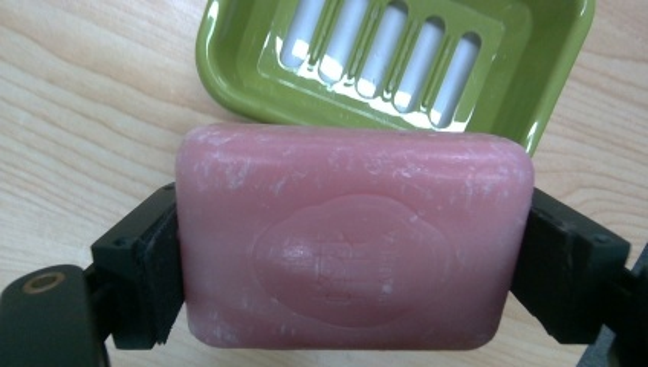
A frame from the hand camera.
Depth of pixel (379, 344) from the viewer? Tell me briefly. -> The depth of pixel (379, 344) is 0.074 m.
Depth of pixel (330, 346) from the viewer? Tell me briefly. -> In this image, the depth of pixel (330, 346) is roughly 0.074 m.
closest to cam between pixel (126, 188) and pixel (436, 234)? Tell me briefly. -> The nearer to the camera, of pixel (126, 188) and pixel (436, 234), is pixel (436, 234).
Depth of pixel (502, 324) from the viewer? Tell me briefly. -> From where the picture was taken, pixel (502, 324) is about 0.160 m away.
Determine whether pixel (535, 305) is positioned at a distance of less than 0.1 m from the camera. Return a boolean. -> True
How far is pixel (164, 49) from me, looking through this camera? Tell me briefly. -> From where the picture was taken, pixel (164, 49) is about 0.142 m away.
